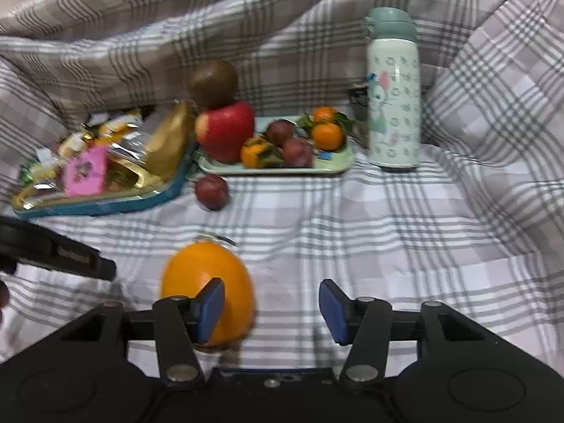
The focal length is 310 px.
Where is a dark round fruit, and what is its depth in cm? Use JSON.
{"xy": [212, 194], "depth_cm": 31.1}
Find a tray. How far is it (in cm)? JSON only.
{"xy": [340, 160], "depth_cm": 36.1}
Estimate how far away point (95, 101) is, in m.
0.449
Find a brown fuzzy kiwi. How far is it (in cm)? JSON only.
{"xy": [215, 78], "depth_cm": 32.0}
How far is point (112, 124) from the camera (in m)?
0.430
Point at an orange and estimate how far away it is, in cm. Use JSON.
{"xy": [327, 136], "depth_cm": 36.9}
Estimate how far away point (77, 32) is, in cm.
37.3
